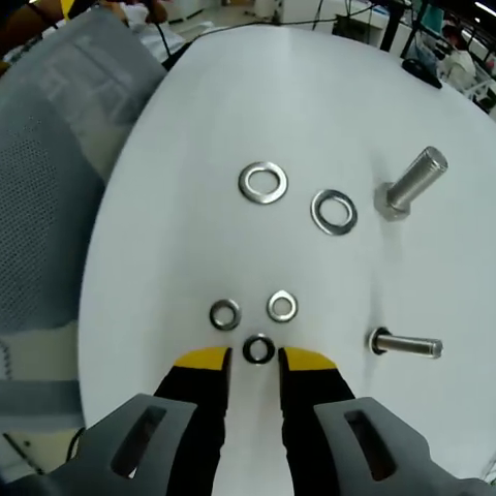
In reality, the small washer at (282, 305) is 20 millimeters wide.
Between the small washer at (282, 305) and the small bolt at (408, 345), the one lying at greater depth is the small washer.
